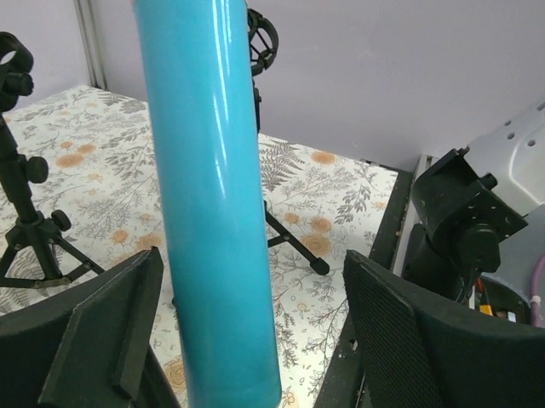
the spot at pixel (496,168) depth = 11.8 in
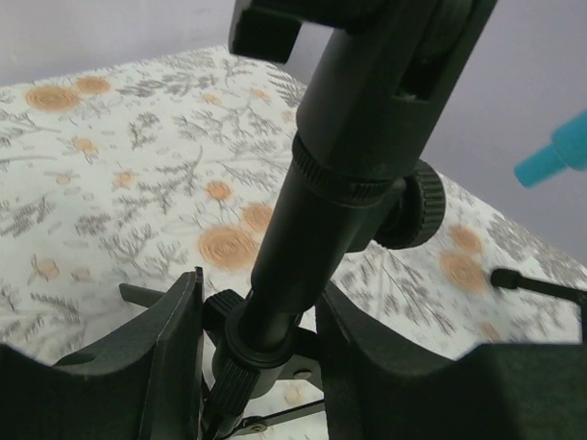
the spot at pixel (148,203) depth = 10.9 in
